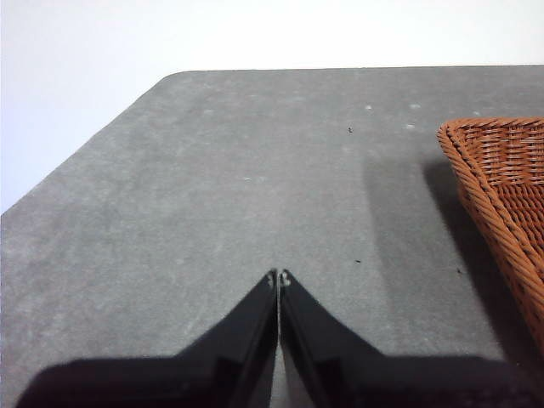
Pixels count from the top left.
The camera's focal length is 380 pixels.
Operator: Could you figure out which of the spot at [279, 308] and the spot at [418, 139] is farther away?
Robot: the spot at [418, 139]
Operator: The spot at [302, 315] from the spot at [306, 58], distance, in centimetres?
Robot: 69.4 centimetres
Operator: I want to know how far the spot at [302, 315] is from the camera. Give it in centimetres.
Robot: 9.6 centimetres
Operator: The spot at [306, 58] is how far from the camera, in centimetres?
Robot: 72.0 centimetres
